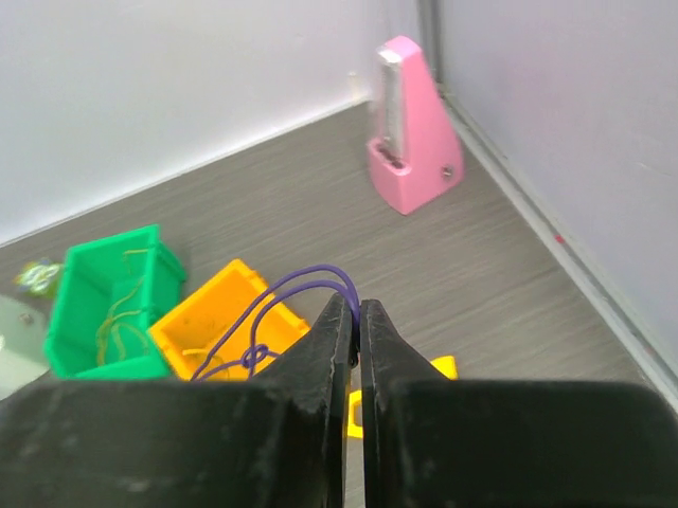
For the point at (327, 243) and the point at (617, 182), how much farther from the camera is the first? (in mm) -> Around 167 mm.
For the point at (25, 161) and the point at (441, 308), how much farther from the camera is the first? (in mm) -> Around 176 mm.
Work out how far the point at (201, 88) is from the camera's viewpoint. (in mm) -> Around 683 mm.
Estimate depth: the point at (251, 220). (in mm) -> Around 654 mm.
